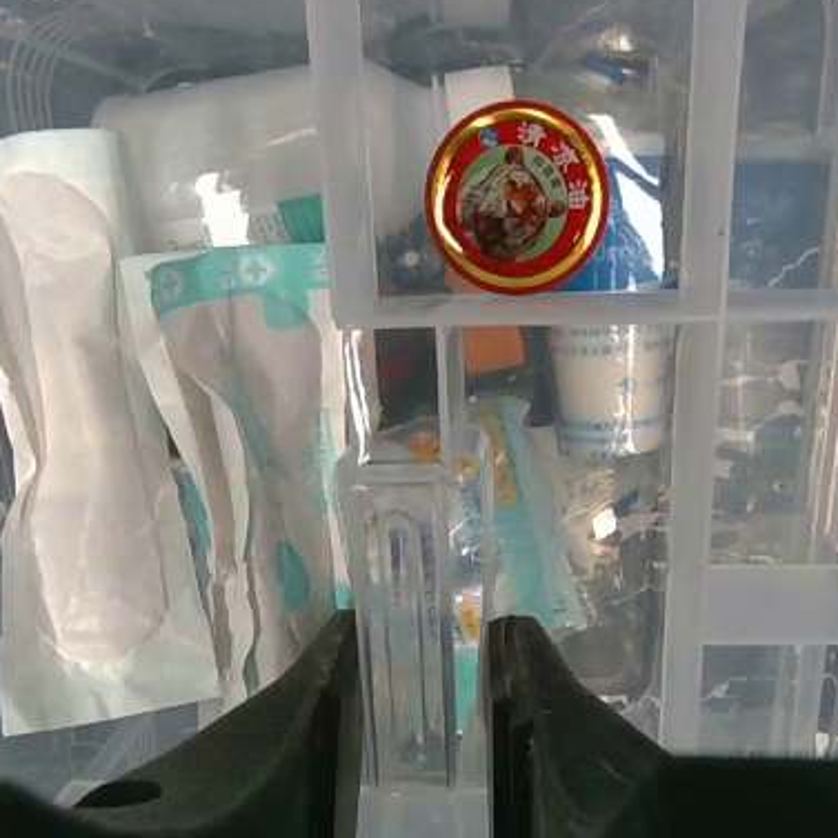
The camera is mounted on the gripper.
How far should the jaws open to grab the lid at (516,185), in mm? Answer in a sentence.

The lid at (516,185) measures 25 millimeters across.

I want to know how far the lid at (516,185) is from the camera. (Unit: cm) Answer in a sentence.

The lid at (516,185) has a depth from the camera of 12.1 centimeters.

